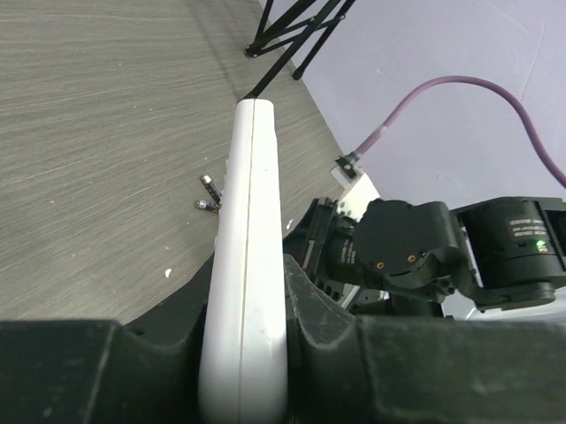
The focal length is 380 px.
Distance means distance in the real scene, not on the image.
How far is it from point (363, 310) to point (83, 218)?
424 mm

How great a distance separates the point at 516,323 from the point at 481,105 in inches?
30.05

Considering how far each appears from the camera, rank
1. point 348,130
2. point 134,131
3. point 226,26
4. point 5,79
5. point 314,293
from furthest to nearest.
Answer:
1. point 348,130
2. point 226,26
3. point 134,131
4. point 5,79
5. point 314,293

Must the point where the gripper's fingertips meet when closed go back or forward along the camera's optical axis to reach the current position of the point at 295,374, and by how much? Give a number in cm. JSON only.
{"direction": "back", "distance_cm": 6.9}

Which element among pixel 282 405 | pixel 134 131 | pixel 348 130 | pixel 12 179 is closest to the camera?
pixel 282 405

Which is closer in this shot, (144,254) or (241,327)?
(241,327)

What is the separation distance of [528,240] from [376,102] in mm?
534

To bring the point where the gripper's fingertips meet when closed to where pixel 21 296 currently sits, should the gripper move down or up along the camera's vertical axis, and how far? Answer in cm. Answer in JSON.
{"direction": "down", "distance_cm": 4.9}

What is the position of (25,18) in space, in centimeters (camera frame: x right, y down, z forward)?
(-26.9, -20.3, 37.7)

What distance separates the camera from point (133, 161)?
41.5 centimetres

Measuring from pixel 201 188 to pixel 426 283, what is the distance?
0.29m

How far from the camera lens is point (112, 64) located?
442mm

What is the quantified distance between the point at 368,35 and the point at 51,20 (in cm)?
54.6

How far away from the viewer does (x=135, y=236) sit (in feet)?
1.26

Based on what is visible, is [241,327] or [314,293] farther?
[314,293]

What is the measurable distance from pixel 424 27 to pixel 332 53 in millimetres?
171

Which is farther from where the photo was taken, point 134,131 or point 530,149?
point 530,149

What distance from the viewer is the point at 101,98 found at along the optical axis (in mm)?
412

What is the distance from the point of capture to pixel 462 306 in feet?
1.60

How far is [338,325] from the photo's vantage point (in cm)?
7.8

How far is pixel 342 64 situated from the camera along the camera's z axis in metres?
0.77

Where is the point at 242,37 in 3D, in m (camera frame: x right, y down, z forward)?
(-0.073, -0.314, 0.682)

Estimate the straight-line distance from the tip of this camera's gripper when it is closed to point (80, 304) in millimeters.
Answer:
245

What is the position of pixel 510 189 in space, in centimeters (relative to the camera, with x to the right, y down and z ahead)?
(41.6, -4.1, 72.6)

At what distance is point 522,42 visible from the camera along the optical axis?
2.101ft

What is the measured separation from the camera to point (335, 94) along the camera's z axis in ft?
2.62

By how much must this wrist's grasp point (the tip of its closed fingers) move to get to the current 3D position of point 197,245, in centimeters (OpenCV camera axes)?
(-8.6, 2.0, 29.2)
